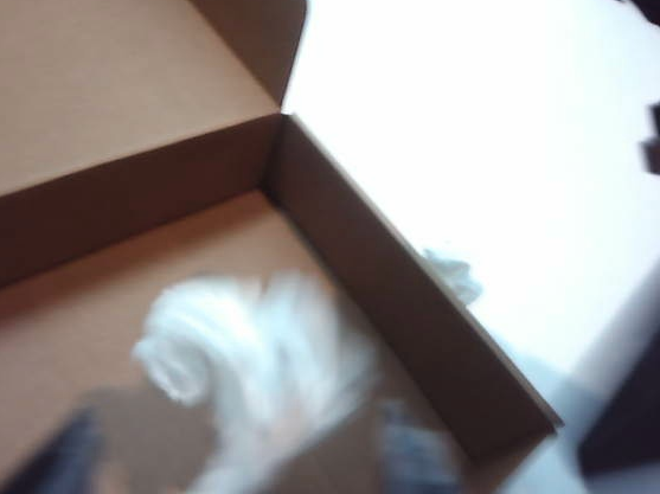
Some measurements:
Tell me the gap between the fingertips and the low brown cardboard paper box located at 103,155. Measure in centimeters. About 16.7 cm.
